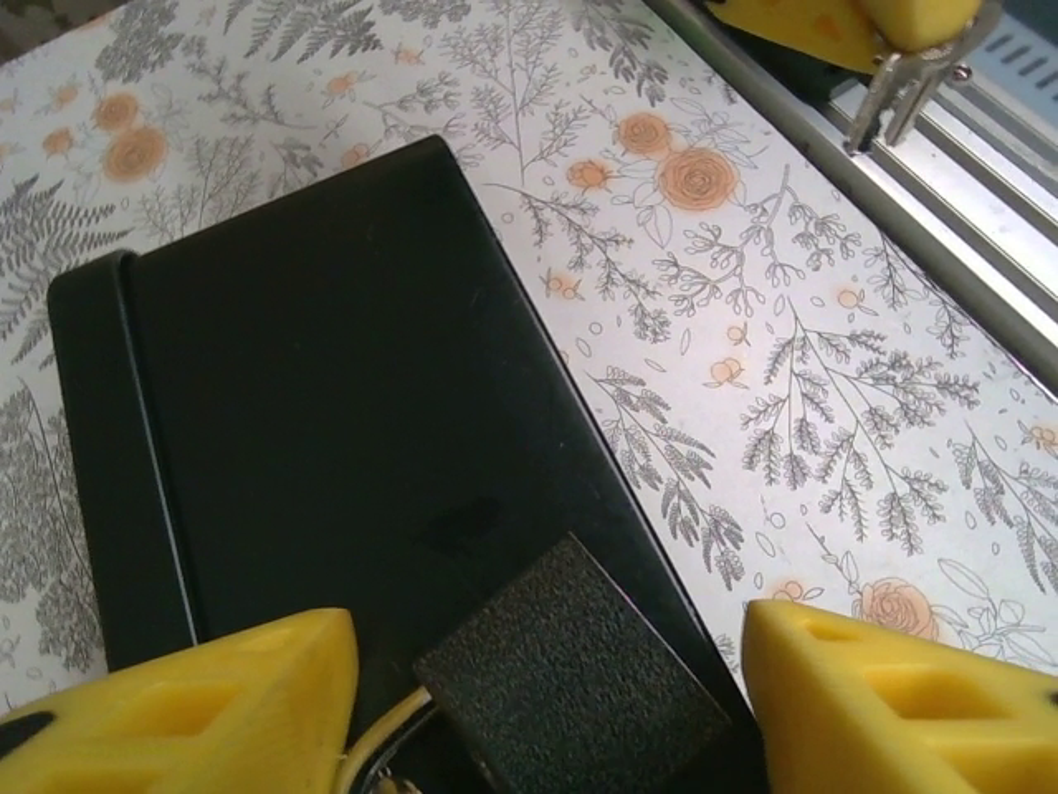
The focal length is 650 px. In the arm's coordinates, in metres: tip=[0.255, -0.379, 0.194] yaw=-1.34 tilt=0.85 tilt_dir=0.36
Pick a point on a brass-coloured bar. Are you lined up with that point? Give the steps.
Brass-coloured bar: at (377, 728)
Spot straight below the gripper: (547, 633)
Error right in the picture ≈ -0.024 m
Error up in the picture ≈ -0.013 m
Picture right, in the arm's axes = (cos(yaw), sin(yaw)) = (cos(-1.34), sin(-1.34)) = (0.229, -0.973)
Picture up, in the arm's axes = (-sin(yaw), cos(yaw)) = (0.973, 0.229)
Move = error right * picture right + error up * picture up = -0.024 * (0.229, -0.973) + (-0.013) * (0.973, 0.229) = (-0.018, 0.020) m
Goal = tip + move = (0.255, -0.379) + (-0.018, 0.020) = (0.237, -0.359) m
Distance to move = sqrt((-0.018)^2 + 0.020^2) = 0.027 m
Lined up (within 0.02 m)? 0.027 >= 0.02, so no
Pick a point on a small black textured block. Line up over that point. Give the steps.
Small black textured block: at (571, 670)
Spot straight below the gripper: (547, 633)
Error right in the picture ≈ 0.004 m
Error up in the picture ≈ -0.005 m
Picture right, in the arm's axes = (cos(yaw), sin(yaw)) = (cos(-1.34), sin(-1.34)) = (0.229, -0.973)
Picture up, in the arm's axes = (-sin(yaw), cos(yaw)) = (0.973, 0.229)
Move = error right * picture right + error up * picture up = 0.004 * (0.229, -0.973) + (-0.005) * (0.973, 0.229) = (-0.004, -0.005) m
Goal = tip + move = (0.255, -0.379) + (-0.004, -0.005) = (0.251, -0.384) m
Distance to move = sqrt((-0.004)^2 + (-0.005)^2) = 0.006 m
Lined up already (within 0.02 m)? 0.006 < 0.02, so yes
